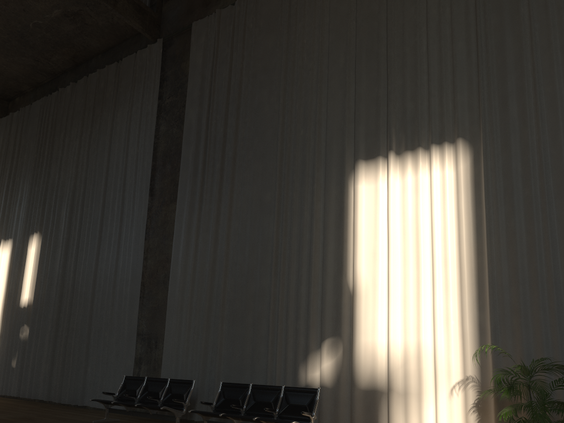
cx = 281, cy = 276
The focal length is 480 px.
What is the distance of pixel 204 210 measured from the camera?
9.66m

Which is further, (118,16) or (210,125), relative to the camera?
(118,16)

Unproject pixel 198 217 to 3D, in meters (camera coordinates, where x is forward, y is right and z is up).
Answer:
(9.71, -1.67, 1.20)

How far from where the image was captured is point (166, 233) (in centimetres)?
1048

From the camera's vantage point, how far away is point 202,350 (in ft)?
29.5

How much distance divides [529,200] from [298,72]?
4774 mm

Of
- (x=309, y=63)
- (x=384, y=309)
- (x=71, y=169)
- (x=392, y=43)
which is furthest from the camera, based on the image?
(x=71, y=169)

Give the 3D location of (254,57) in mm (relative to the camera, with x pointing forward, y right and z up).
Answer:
(9660, -544, 4390)

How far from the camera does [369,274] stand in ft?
24.4

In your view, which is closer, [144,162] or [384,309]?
[384,309]

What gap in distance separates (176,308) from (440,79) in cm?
620

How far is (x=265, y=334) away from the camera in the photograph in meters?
8.37

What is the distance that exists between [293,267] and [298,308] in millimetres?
710

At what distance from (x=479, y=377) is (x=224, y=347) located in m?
4.41

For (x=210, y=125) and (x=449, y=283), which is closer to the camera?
(x=449, y=283)

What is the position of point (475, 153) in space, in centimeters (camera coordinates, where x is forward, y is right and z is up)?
(687, 274, 175)

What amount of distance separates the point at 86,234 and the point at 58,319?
2.21 metres

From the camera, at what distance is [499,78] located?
6.84 meters

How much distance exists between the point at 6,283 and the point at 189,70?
7969mm

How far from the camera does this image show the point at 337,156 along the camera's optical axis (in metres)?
8.15

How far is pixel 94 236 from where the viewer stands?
38.4 ft

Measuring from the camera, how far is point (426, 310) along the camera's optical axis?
22.5 feet

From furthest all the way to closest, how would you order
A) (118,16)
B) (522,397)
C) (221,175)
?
(118,16) > (221,175) > (522,397)
